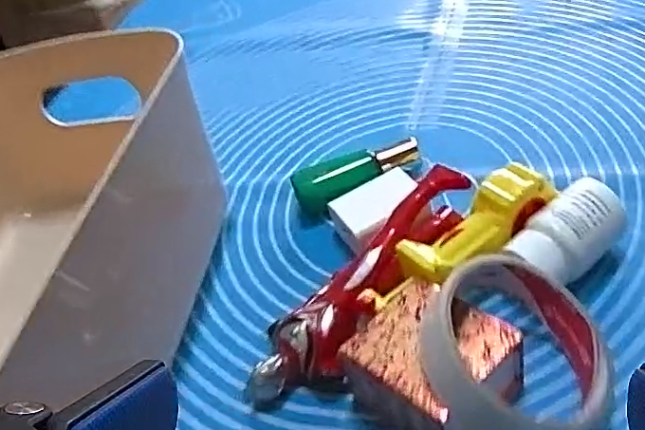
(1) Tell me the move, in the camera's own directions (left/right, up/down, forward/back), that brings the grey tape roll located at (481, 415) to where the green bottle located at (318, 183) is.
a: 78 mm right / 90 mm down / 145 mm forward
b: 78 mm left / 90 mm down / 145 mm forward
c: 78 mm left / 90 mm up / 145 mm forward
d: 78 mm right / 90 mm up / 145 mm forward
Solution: c: 78 mm left / 90 mm up / 145 mm forward
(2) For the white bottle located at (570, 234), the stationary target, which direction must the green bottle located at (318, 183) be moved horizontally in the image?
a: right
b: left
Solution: a: right
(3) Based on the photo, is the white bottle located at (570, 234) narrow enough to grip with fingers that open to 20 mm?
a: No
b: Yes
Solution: a: No
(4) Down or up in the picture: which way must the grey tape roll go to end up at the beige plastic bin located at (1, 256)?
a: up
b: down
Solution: a: up
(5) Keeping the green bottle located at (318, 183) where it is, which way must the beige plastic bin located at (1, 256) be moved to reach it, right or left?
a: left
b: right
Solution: b: right
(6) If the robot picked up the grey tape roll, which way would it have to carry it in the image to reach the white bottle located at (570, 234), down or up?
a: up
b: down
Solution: a: up
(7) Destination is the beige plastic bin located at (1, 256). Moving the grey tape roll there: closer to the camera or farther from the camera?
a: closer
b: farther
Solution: b: farther
